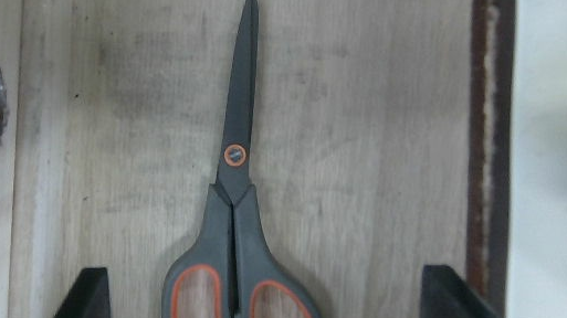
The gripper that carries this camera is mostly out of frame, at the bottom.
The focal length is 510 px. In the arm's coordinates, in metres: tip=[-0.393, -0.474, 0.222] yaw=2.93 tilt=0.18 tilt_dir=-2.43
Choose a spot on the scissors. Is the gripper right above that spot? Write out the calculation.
Scissors: pixel (239, 195)
Going straight down, the gripper lands at: (230, 261)
Offset right in the picture ≈ 0.005 m
Offset up in the picture ≈ 0.031 m
Picture right, in the arm's axes = (cos(yaw), sin(yaw)) = (cos(2.93), sin(2.93)) = (-0.978, 0.210)
Picture up, in the arm's axes = (-sin(yaw), cos(yaw)) = (-0.210, -0.978)
Move = offset right · picture right + offset up · picture up = 0.005 · (-0.978, 0.210) + 0.031 · (-0.210, -0.978) = (-0.011, -0.029) m
Goal = tip + move = (-0.393, -0.474) + (-0.011, -0.029) = (-0.404, -0.503) m
Distance to move = √((-0.011)² + (-0.029)²) = 0.031 m
Lined up (within 0.02 m)? 0.031 ≥ 0.02, so no
